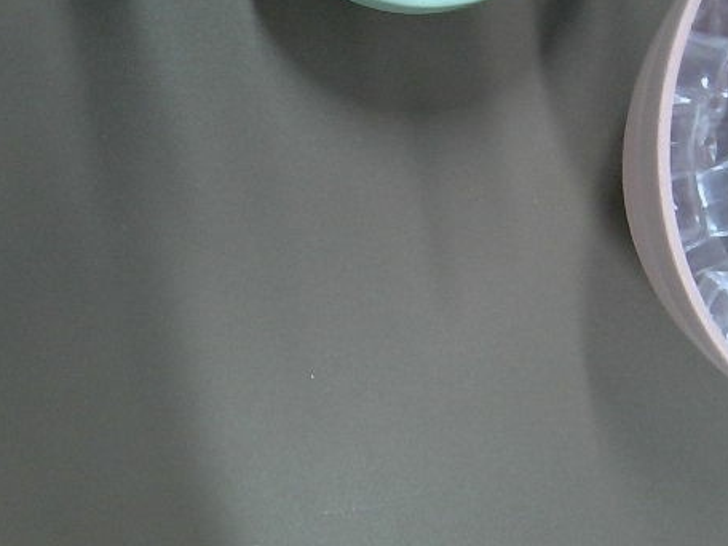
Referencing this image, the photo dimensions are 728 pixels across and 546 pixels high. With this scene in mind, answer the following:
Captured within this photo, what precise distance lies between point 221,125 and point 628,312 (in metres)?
0.184

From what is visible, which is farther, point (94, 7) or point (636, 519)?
point (636, 519)

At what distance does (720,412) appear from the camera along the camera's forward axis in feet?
1.033

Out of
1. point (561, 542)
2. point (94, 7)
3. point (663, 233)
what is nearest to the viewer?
point (663, 233)

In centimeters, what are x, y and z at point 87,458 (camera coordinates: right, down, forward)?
(-11.2, 7.5, 29.3)

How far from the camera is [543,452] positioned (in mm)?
309

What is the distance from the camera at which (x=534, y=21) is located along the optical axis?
30.4cm

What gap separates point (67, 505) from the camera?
0.960 ft

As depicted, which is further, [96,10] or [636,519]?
[636,519]

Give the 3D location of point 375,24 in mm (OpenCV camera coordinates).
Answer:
(5, -98, 298)

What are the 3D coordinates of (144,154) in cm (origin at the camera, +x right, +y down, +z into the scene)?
(-8.6, -4.7, 29.2)

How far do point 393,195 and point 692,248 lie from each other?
11.3cm

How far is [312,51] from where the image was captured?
29.7cm

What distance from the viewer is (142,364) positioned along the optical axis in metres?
0.294

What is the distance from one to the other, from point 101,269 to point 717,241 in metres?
0.228

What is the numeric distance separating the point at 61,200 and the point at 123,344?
6.1 cm

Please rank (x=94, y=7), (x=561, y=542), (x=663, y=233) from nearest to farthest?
(x=663, y=233), (x=94, y=7), (x=561, y=542)

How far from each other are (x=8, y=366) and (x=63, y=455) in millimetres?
42

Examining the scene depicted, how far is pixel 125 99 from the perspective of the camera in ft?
0.953

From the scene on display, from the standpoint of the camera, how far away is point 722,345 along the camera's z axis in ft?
0.709

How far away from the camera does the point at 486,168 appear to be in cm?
30.3

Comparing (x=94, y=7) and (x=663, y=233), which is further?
(x=94, y=7)

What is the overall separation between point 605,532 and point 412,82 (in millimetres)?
206
